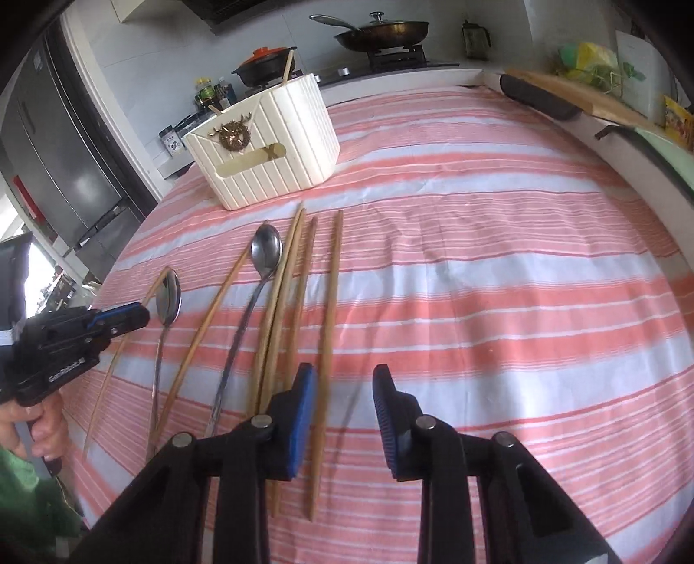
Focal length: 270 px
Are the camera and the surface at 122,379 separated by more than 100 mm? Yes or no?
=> yes
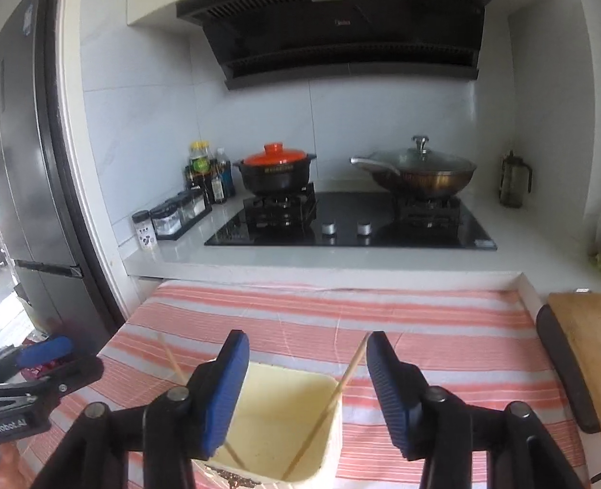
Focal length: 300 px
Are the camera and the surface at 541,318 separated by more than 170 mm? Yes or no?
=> yes
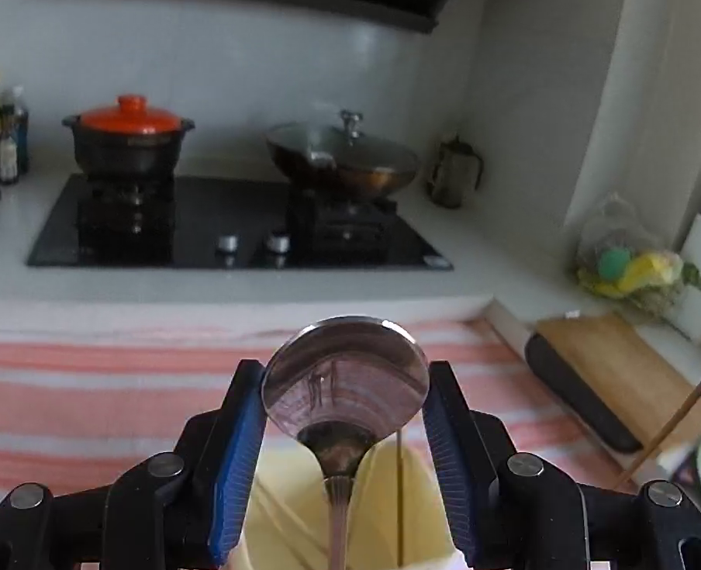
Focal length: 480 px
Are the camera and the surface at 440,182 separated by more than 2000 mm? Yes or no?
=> no
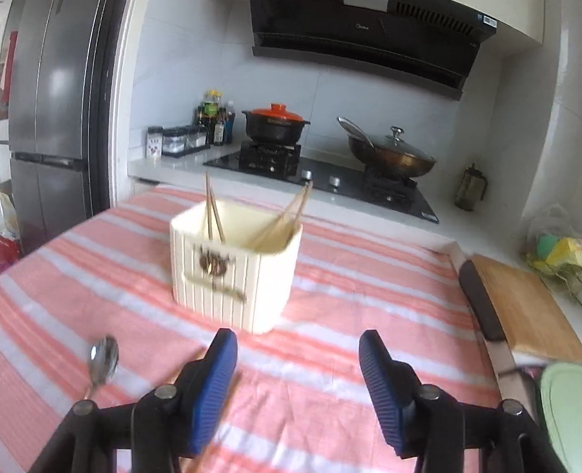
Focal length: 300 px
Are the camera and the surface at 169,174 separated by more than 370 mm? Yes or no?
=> yes
